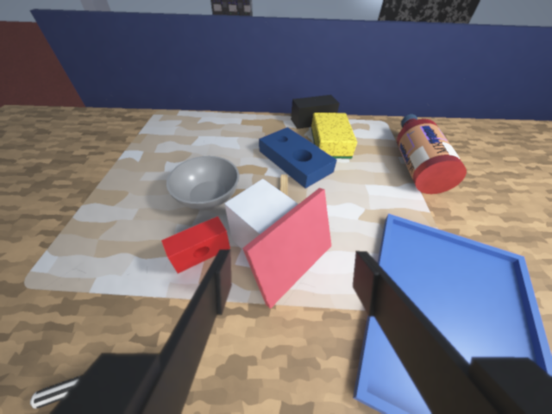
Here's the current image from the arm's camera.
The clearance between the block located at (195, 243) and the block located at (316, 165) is 0.153 meters.
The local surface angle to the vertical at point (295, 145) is 89 deg.
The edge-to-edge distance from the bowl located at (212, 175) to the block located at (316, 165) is 0.081 meters.
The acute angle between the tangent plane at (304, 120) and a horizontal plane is 90 deg.
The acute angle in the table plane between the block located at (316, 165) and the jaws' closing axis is 51 deg.
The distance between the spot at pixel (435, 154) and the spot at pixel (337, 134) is 0.157 meters.
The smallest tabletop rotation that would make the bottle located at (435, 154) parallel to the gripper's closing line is 86 deg.
